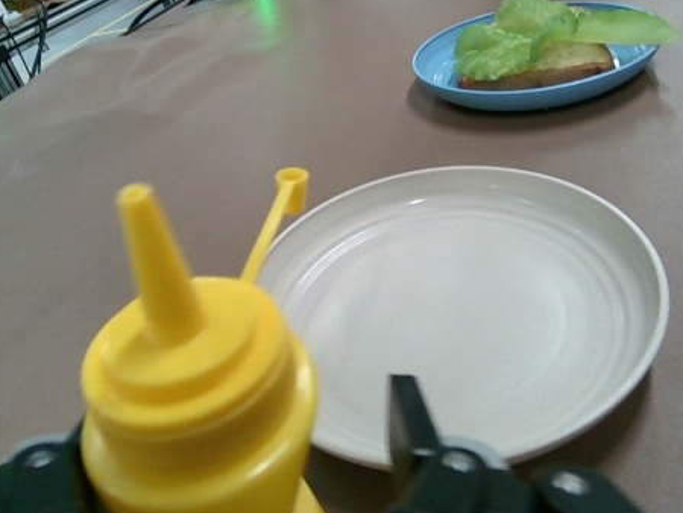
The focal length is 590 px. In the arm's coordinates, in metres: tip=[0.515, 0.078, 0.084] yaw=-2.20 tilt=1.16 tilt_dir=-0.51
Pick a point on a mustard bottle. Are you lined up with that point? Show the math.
Mustard bottle: at (202, 389)
Where the gripper would land if it went straight down: (313, 489)
Error right in the image ≈ 0.008 m, after correcting for the viewing angle (in raw pixels, the point is left of the landing spot)
Error up in the image ≈ -0.043 m, after correcting for the viewing angle (in raw pixels, the point is above the landing spot)
Image right, in the arm's axes = (cos(yaw), sin(yaw)) = (cos(-2.20), sin(-2.20)) = (-0.589, -0.808)
Image up, in the arm's axes = (-sin(yaw), cos(yaw)) = (0.808, -0.589)
Move = error right × image right + error up × image up = 0.008 × (-0.589, -0.808) + (-0.043) × (0.808, -0.589) = (-0.039, 0.019) m
Goal = tip + move = (0.515, 0.078) + (-0.039, 0.019) = (0.476, 0.097) m
Distance to move = √((-0.039)² + 0.019²) = 0.043 m
Lined up (within 0.02 m)? 0.043 ≥ 0.02, so no
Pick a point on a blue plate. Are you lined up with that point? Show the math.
Blue plate: at (434, 70)
Where the gripper would land if it went straight down: (313, 489)
Error right in the image ≈ 0.112 m
Error up in the image ≈ 0.391 m
Image right, in the arm's axes = (cos(yaw), sin(yaw)) = (cos(-2.20), sin(-2.20)) = (-0.589, -0.808)
Image up, in the arm's axes = (-sin(yaw), cos(yaw)) = (0.808, -0.589)
Move = error right × image right + error up × image up = 0.112 × (-0.589, -0.808) + 0.391 × (0.808, -0.589) = (0.250, -0.321) m
Goal = tip + move = (0.515, 0.078) + (0.250, -0.321) = (0.765, -0.243) m
Distance to move = √(0.250² + (-0.321)²) = 0.407 m
Lined up (within 0.02 m)? 0.407 ≥ 0.02, so no
